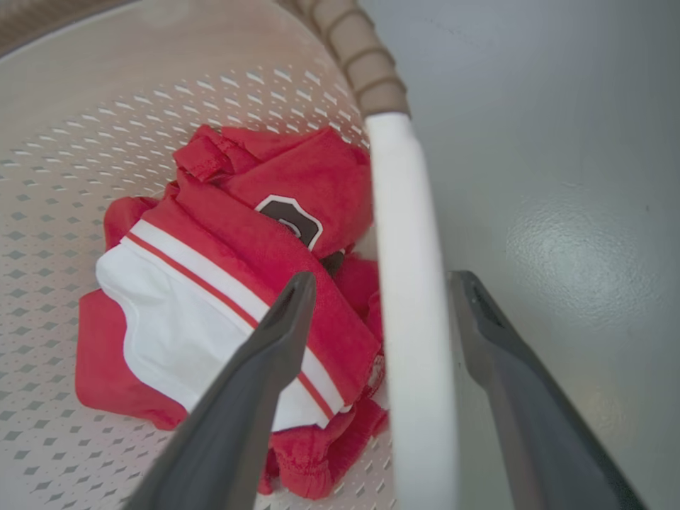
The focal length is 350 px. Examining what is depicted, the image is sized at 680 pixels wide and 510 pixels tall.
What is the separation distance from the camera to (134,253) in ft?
0.641

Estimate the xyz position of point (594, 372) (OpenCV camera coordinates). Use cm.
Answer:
(13.9, 6.4, 17.6)

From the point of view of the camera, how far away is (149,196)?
0.806 feet

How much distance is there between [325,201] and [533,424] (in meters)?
0.142

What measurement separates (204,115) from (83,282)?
0.514 feet

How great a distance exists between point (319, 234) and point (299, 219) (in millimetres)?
13

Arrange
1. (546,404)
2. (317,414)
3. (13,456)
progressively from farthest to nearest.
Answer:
(13,456) → (317,414) → (546,404)

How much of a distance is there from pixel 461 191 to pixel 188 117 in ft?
0.511

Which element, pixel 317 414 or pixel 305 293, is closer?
pixel 305 293

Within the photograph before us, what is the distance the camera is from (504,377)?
0.070 metres

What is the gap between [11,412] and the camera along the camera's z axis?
0.218 m

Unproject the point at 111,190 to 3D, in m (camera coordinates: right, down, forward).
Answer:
(-0.149, -0.042, 0.237)

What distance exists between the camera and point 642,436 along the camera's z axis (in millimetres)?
167

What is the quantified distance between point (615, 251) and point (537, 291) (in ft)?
0.146

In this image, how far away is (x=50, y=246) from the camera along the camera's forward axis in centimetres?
23.5

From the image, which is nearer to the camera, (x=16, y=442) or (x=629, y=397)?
(x=629, y=397)

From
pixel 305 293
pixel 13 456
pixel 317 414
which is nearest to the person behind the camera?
pixel 305 293

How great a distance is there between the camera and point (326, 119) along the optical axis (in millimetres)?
165

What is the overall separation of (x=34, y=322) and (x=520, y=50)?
1.130 ft

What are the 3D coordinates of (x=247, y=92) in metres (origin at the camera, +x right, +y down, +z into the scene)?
(-0.041, -0.073, 0.159)

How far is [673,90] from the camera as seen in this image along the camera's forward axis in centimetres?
15.8

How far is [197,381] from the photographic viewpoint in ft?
0.624

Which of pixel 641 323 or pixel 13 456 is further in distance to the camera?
pixel 13 456
